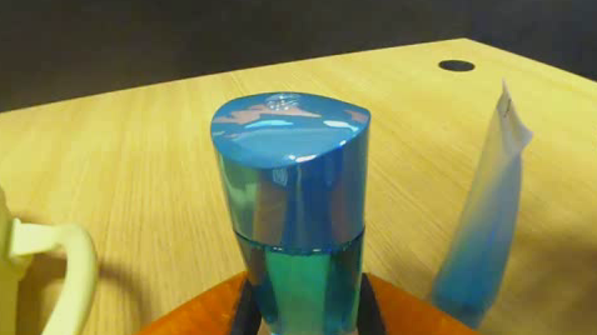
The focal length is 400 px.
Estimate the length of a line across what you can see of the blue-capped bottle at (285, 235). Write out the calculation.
Physical size ~ 3.3 cm
Edges: (236, 233), (362, 239)
Apparent size = sqrt((362 - 236)**2 + (239 - 233)**2) = 126 px
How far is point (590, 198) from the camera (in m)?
0.257
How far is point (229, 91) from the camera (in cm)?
52.7
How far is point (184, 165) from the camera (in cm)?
35.1
